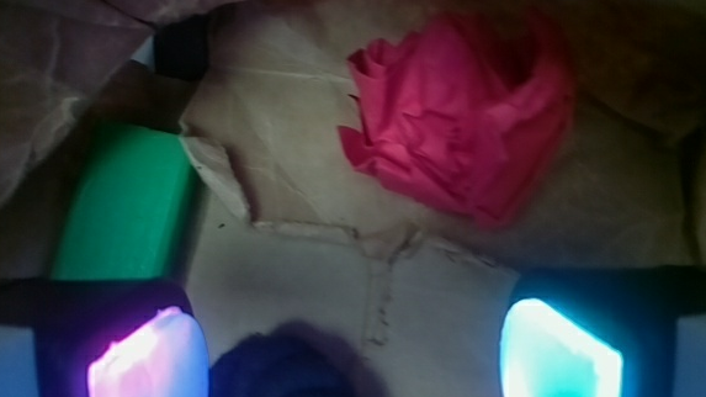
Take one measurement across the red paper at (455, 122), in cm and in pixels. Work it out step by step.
Physical span ≈ 4.5 cm
Endpoints: (453, 214), (458, 14)
Span in pixels = sqrt((458 - 453)^2 + (214 - 14)^2) = 200 px
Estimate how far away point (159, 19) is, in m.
0.084
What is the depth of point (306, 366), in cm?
9.6
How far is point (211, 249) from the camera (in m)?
0.121
